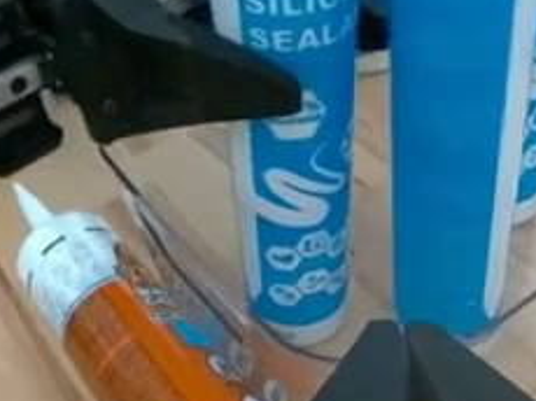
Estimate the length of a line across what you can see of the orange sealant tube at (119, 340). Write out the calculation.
Real span ≈ 4.6 cm
Edges: (82, 374), (168, 296)
Span in the image = √((168 − 82)² + (374 − 296)²) = 116 px
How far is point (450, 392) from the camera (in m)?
0.08
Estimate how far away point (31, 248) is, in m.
0.34
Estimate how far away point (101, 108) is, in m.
0.26
